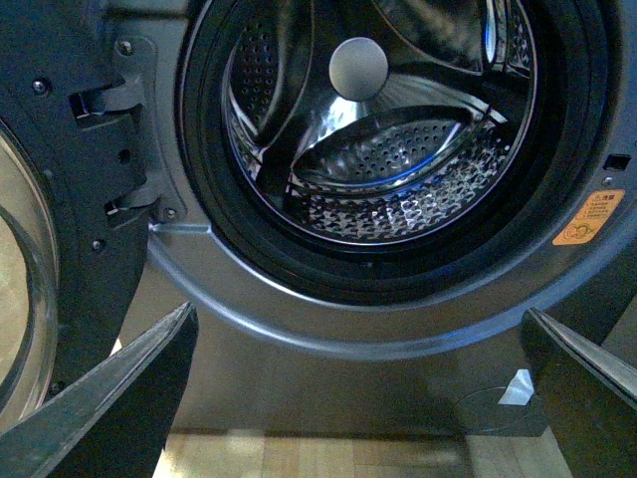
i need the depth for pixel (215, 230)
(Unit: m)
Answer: 0.418 m
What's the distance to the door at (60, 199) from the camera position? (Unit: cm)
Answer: 27.6 cm
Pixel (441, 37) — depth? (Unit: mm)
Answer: 712 mm
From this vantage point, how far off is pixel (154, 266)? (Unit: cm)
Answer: 42.7 cm
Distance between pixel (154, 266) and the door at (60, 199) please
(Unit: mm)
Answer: 160 mm
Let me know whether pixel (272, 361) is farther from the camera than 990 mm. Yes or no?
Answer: no
